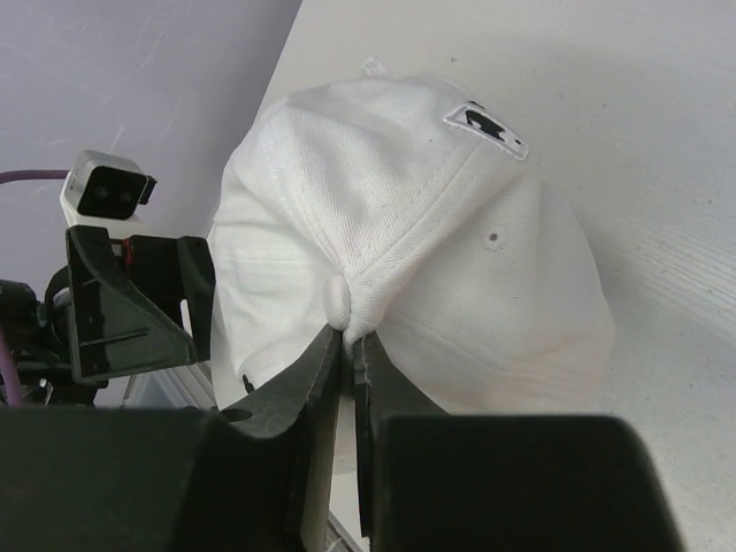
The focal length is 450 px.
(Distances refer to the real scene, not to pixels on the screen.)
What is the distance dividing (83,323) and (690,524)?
444 millimetres

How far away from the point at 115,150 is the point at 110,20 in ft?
0.51

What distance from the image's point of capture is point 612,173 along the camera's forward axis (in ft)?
1.20

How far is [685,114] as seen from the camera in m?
0.34

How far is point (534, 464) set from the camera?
3.1 cm

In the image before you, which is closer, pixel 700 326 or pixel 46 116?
pixel 700 326

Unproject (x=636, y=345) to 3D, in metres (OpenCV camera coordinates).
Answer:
(0.211, 0.049, 0.351)

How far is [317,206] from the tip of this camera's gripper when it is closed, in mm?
44

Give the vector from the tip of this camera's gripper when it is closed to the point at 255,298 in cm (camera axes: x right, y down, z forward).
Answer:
(-4.4, -1.0, 5.3)

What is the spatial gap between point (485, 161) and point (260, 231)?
3.87 inches

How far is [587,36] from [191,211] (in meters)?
0.59

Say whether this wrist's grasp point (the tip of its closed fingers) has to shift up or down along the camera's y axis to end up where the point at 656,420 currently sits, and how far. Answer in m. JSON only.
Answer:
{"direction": "down", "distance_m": 0.089}

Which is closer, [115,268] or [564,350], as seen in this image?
[564,350]

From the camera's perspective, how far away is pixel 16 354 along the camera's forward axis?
1.056 ft

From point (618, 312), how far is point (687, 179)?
11.1 cm

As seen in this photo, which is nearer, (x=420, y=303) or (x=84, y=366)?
(x=420, y=303)

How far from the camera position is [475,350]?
16.8 cm

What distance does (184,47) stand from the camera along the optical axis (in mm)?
575

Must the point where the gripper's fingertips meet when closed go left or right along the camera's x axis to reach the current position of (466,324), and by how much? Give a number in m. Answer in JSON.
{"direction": "right", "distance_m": 0.042}

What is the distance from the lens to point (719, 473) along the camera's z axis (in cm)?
31.8

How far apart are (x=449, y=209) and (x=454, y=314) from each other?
40 millimetres

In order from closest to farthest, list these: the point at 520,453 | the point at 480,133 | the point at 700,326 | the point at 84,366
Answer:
the point at 520,453, the point at 480,133, the point at 84,366, the point at 700,326

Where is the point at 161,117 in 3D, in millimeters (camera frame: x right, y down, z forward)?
(-281, -224, 607)

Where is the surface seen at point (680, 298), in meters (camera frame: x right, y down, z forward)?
(0.234, 0.012, 0.335)

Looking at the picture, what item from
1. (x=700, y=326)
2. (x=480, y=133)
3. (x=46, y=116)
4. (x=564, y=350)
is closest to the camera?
(x=480, y=133)

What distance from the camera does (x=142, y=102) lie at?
57.9 cm

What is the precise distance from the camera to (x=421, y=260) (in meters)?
0.14
